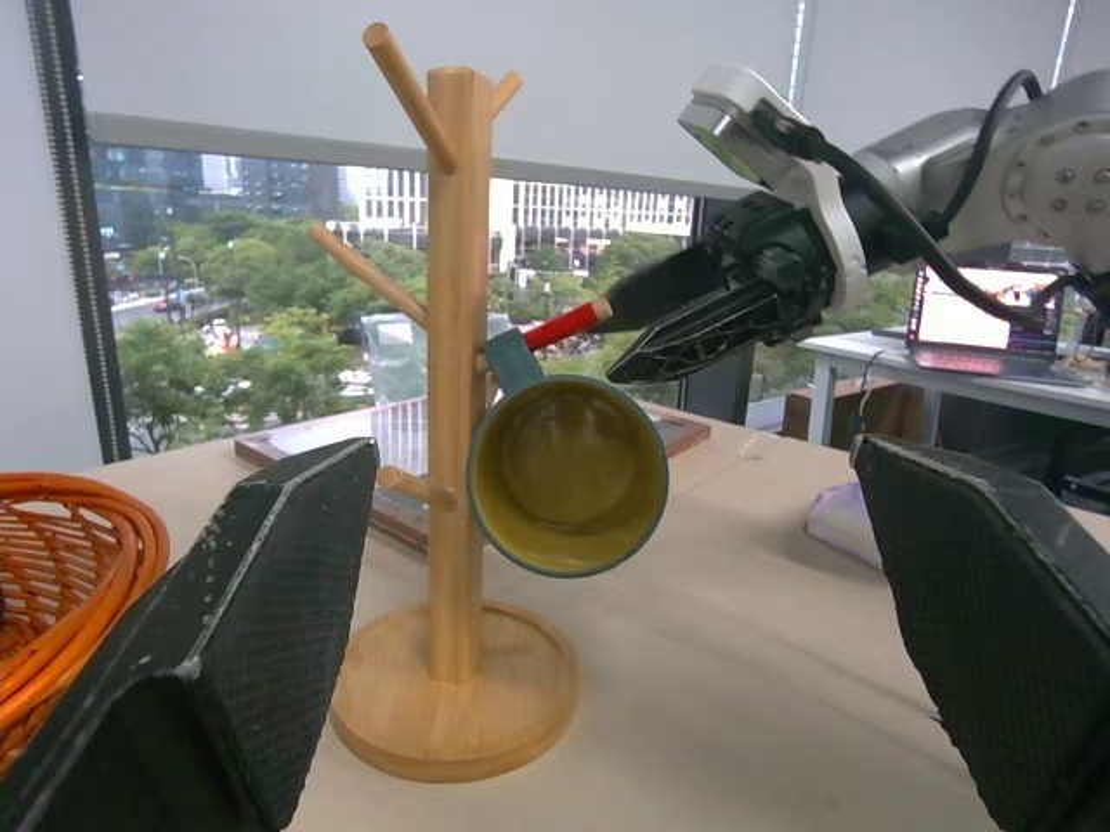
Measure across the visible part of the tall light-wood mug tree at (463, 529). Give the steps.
Physical size ≈ 28.2 cm
Edges: (451, 782), (485, 76)
Apparent size = sqrt((485 - 451)^2 + (782 - 76)^2) = 707 px
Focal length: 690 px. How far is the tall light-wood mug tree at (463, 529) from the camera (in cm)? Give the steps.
Distance = focal length * physical size / apparent size = 690 * 28.2 / 707 = 27.5 cm
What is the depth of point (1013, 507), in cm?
6.8
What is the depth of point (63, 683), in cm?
22.2
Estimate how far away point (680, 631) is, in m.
0.39
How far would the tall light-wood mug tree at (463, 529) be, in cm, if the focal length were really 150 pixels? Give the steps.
Distance = focal length * physical size / apparent size = 150 * 28.2 / 707 = 6.0 cm
